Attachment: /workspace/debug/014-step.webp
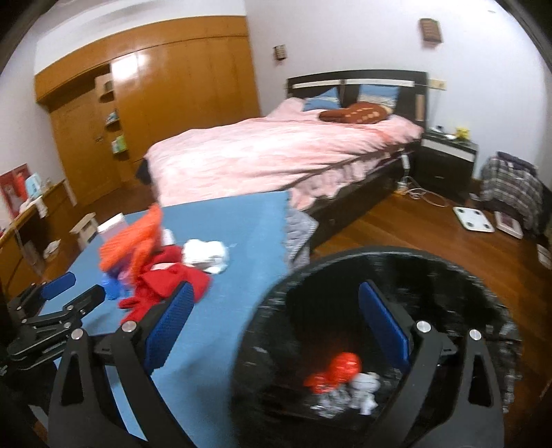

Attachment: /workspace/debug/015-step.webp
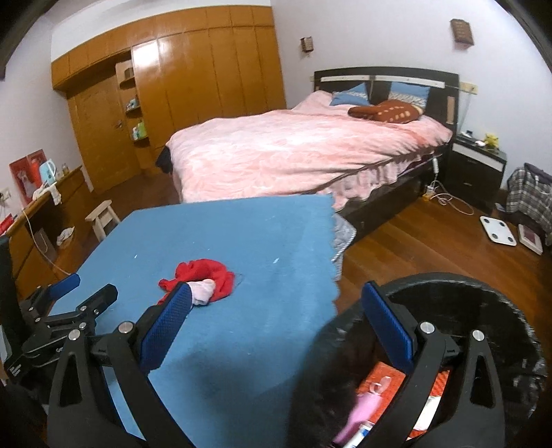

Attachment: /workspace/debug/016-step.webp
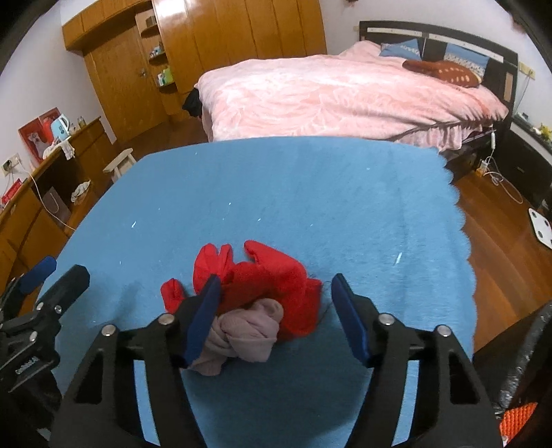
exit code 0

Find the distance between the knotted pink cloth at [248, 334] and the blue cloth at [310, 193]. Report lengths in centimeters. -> 15.4 centimeters
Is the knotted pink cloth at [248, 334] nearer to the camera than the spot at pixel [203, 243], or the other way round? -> the knotted pink cloth at [248, 334]
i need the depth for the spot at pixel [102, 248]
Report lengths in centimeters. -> 21.8 centimeters
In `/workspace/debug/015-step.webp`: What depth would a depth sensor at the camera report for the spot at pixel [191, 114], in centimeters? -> 255.0 centimeters
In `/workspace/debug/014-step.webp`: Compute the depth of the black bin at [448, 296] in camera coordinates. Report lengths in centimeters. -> 22.1 centimeters
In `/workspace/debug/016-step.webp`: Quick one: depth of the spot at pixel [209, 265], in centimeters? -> 15.6 centimeters
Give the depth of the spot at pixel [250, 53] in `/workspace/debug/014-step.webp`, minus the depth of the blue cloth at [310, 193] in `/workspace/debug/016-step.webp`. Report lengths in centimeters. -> 244.7 centimeters
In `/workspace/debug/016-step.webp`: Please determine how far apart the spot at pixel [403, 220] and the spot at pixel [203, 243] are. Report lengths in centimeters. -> 19.0 centimeters
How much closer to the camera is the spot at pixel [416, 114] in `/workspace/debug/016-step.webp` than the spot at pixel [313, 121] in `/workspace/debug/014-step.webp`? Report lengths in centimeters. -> 106.8 centimeters
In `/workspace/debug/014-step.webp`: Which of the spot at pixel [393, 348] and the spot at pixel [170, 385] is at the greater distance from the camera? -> the spot at pixel [170, 385]
